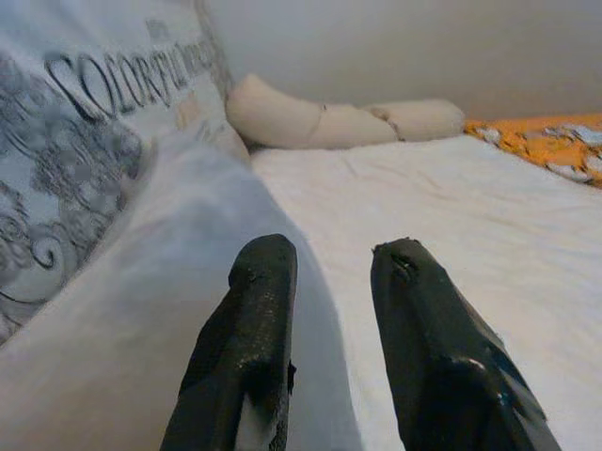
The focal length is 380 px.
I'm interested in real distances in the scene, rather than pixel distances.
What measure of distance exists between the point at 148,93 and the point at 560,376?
1.846 feet

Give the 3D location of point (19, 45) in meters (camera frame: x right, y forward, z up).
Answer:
(-0.197, 0.271, 0.129)

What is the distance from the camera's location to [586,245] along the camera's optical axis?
0.622 meters

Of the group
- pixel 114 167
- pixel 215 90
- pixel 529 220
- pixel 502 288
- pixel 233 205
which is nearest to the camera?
pixel 233 205

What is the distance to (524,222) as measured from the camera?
699 mm

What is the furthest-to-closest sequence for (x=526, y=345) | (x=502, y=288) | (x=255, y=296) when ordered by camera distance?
(x=502, y=288), (x=526, y=345), (x=255, y=296)

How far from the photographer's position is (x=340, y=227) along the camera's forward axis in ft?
2.303

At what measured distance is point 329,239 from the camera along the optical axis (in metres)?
0.667

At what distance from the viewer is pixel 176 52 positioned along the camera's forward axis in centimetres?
65.3

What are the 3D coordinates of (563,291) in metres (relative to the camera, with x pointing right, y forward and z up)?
(0.352, 0.523, -0.083)

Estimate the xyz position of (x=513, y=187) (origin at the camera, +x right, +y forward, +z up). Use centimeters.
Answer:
(45.4, 83.8, 9.2)

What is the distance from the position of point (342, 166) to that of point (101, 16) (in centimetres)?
64.0

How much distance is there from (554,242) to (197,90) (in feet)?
2.225

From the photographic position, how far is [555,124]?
3.989 ft

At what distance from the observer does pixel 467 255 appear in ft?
1.989

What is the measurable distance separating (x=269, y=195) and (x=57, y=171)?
0.167m

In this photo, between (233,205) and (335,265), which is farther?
(335,265)

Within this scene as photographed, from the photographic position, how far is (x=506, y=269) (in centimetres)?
57.2

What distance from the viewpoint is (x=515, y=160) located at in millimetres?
974

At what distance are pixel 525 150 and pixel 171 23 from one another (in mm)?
890

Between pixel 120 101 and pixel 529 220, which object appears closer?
pixel 120 101

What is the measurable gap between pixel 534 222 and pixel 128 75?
685 millimetres

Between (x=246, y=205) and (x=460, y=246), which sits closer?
(x=246, y=205)
